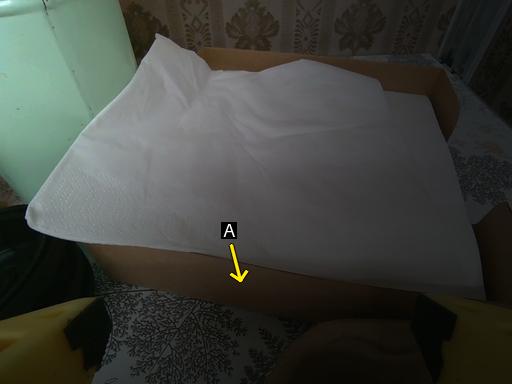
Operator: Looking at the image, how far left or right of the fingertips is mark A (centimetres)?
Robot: 0.9 cm left.
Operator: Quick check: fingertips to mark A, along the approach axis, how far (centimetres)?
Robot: 4.9 cm.
